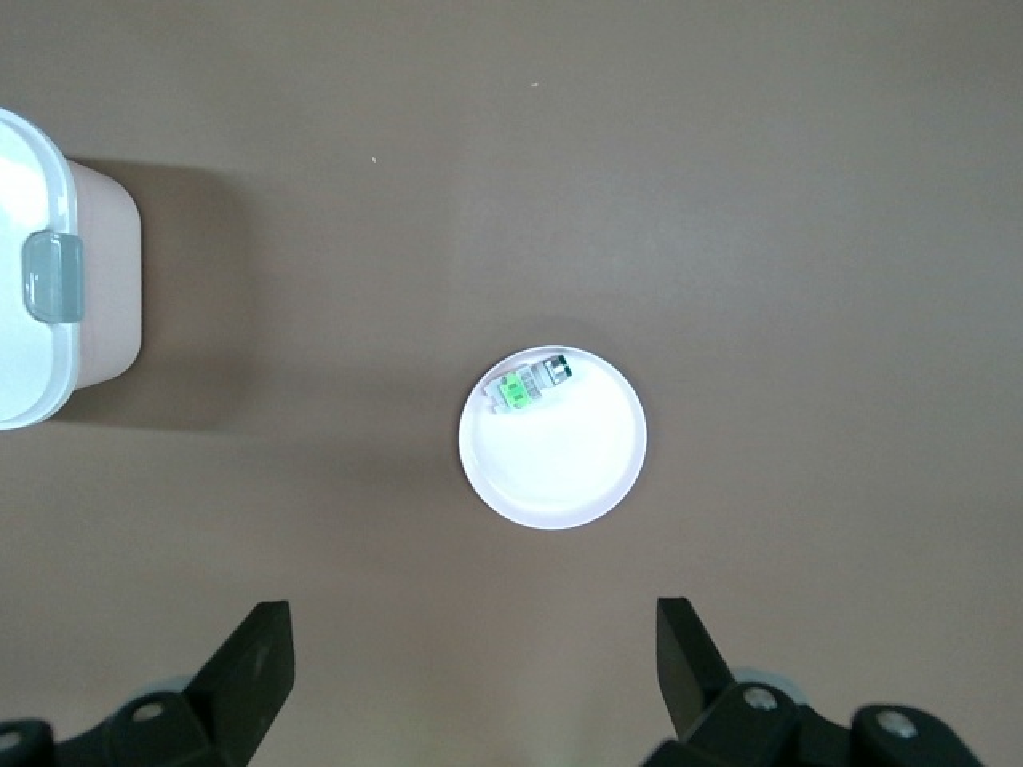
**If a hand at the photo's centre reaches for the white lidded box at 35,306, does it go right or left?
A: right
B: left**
B: left

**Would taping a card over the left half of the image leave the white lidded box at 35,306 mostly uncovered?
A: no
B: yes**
A: no

